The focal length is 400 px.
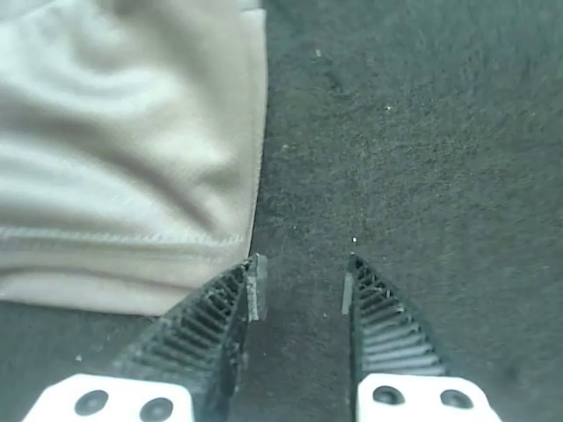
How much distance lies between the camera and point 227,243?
0.130 m

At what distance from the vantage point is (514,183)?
151 millimetres

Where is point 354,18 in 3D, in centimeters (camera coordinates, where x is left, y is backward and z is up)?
(-2.5, -13.1, 6.1)

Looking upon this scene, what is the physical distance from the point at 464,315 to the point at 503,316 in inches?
0.67

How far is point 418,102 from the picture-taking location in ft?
0.465

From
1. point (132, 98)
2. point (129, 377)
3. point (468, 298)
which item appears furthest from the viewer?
point (468, 298)

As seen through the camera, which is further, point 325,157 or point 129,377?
point 325,157

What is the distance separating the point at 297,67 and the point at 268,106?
0.016 m

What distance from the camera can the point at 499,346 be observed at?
0.552 feet

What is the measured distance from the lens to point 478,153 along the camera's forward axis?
0.148m

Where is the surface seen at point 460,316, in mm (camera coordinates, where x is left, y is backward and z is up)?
(-74, -163, -45)

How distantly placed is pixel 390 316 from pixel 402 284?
5.9 cm

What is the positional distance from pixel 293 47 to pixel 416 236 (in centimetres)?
8.3

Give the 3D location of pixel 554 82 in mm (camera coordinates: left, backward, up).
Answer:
(-98, -142, 44)

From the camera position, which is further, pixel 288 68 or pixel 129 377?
pixel 288 68

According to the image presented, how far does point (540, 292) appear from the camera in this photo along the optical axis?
6.43 inches

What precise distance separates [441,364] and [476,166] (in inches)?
3.40

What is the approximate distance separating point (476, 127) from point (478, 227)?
38 millimetres

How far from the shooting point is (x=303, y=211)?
150 millimetres

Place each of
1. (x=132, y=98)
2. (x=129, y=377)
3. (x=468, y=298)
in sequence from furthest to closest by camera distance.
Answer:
(x=468, y=298)
(x=132, y=98)
(x=129, y=377)

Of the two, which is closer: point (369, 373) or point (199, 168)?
point (369, 373)

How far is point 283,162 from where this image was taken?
0.475ft

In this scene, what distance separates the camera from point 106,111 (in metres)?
0.124
